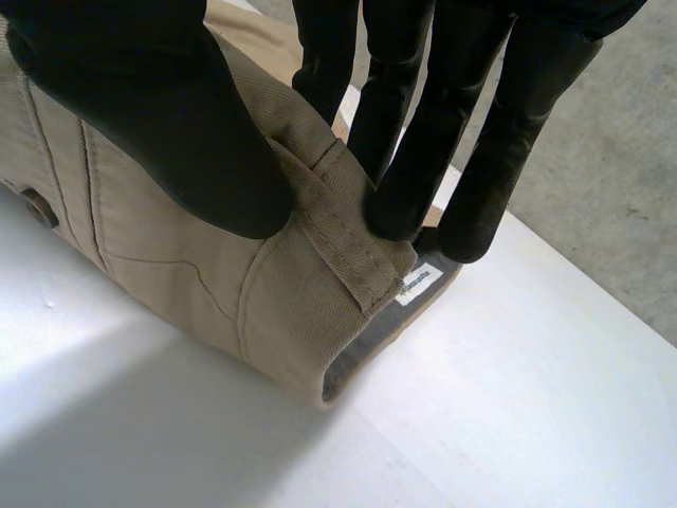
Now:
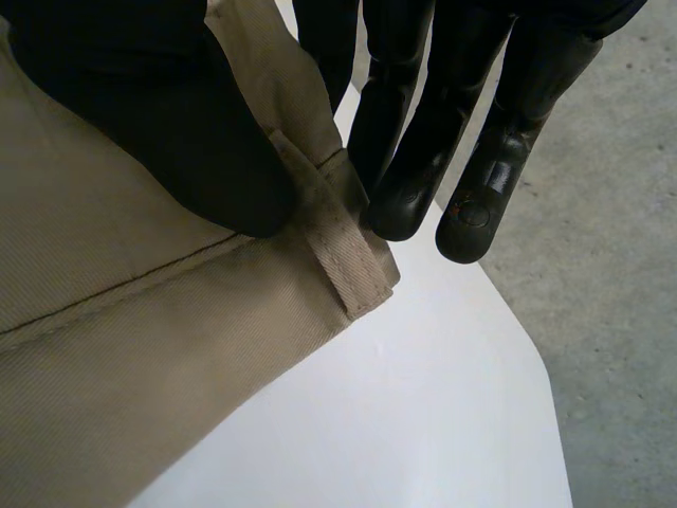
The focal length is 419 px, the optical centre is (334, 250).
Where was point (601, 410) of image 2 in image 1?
out of view
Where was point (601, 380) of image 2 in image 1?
out of view
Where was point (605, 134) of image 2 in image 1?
out of view
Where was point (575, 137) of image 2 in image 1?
[670, 160]
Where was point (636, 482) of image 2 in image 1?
out of view
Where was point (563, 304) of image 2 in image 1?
out of view
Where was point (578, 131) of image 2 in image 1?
[670, 155]
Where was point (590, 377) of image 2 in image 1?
out of view
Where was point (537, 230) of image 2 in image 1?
[657, 249]
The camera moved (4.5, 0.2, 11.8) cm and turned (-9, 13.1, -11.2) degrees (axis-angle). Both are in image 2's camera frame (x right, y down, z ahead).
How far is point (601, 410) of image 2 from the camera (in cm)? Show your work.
Match in image 1: out of view, so can't triangulate
Depth ≈ 60.6 cm
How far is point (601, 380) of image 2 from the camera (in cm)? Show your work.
Match in image 1: out of view, so can't triangulate
Depth ≈ 59.1 cm
